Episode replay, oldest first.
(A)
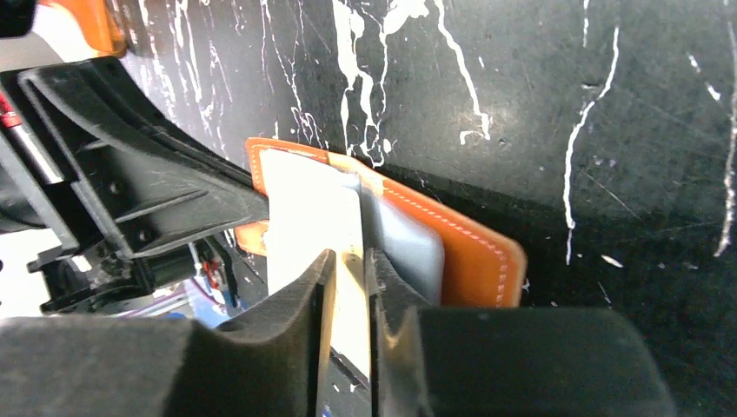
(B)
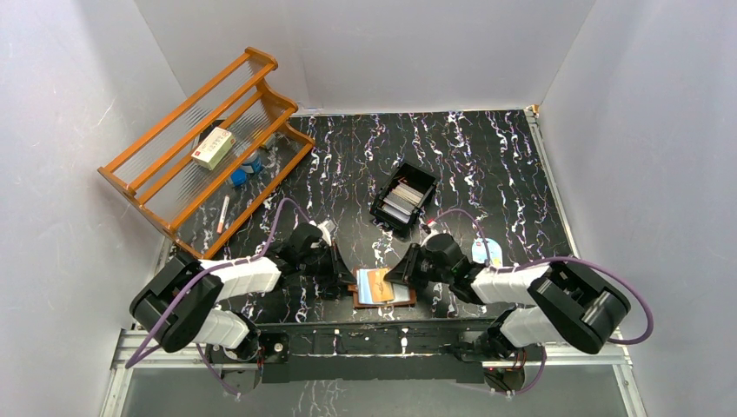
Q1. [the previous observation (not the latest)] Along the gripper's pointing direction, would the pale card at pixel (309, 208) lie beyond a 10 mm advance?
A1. yep

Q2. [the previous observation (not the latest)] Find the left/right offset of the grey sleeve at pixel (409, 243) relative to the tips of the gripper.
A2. 22 mm to the right

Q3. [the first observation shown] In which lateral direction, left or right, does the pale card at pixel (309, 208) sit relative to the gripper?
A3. left

